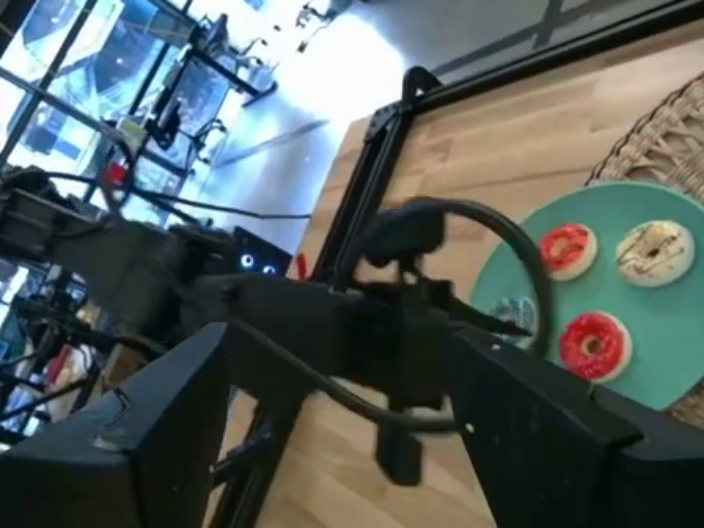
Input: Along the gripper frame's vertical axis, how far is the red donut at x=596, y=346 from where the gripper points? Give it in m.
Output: Down: 0.125 m.
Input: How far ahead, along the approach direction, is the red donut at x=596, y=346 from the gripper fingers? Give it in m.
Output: 0.218 m.
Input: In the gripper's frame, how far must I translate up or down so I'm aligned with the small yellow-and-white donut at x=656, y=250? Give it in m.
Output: Down: 0.060 m.
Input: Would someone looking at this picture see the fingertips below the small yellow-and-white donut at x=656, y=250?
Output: Yes.
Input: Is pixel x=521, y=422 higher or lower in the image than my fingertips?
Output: Lower.
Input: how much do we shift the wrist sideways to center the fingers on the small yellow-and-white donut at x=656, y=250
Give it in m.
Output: Right: 0.238 m.
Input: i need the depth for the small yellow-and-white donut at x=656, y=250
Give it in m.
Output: 0.353 m.
